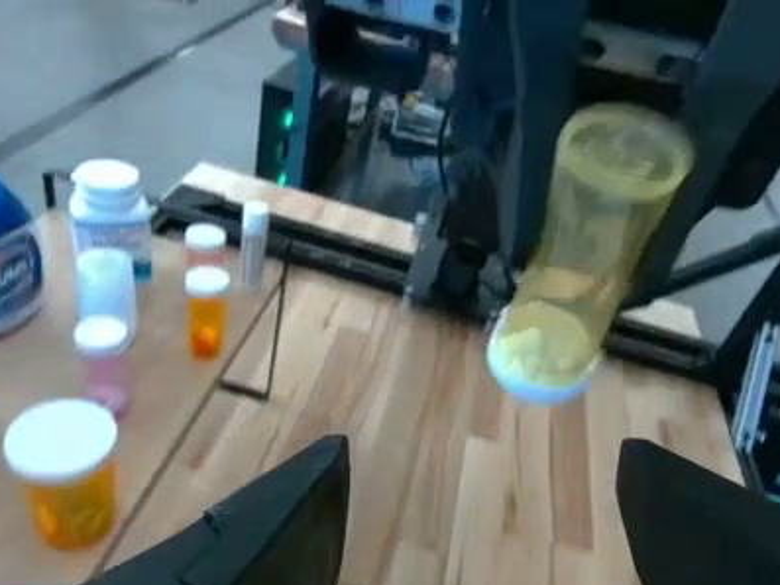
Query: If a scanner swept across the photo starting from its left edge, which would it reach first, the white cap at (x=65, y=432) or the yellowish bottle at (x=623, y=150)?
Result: The white cap.
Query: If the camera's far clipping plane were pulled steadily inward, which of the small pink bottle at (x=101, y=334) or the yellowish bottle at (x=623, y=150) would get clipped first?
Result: The small pink bottle.
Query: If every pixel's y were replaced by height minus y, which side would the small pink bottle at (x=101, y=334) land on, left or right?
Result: Left.
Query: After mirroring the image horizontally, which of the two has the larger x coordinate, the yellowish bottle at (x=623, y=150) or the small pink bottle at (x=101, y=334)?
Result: The small pink bottle.
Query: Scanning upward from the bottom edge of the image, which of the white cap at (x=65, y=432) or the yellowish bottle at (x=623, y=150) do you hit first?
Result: The white cap.
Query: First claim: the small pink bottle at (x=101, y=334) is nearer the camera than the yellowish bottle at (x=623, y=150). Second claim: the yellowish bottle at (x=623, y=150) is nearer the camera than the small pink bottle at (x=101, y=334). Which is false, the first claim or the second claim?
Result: The first claim.
